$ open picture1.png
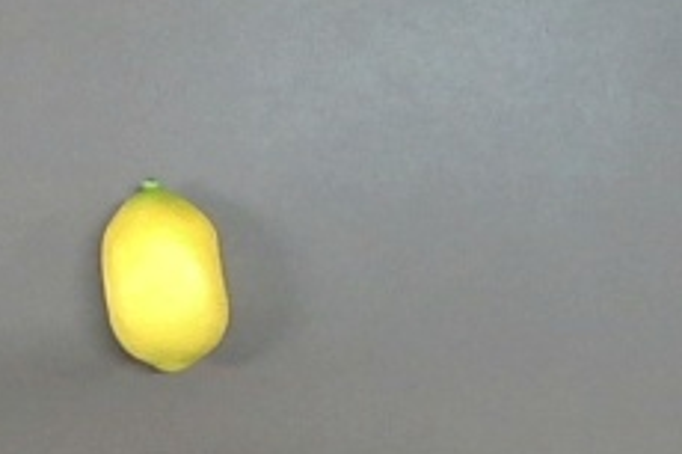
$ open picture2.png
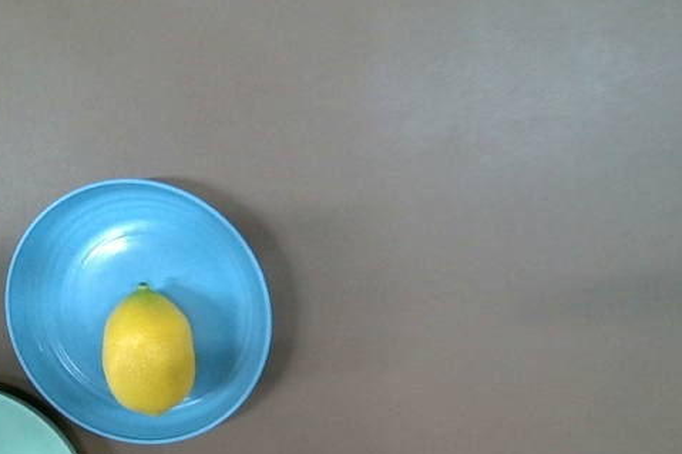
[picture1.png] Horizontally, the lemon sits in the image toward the left.
